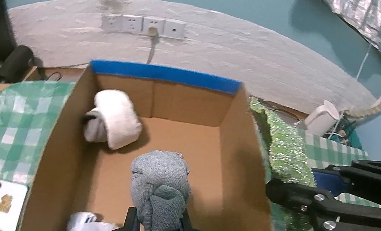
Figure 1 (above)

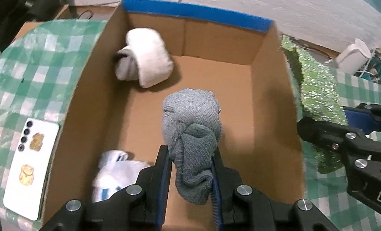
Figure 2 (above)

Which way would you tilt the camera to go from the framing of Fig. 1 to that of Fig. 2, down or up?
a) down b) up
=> a) down
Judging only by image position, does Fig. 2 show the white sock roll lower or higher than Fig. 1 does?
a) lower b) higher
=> b) higher
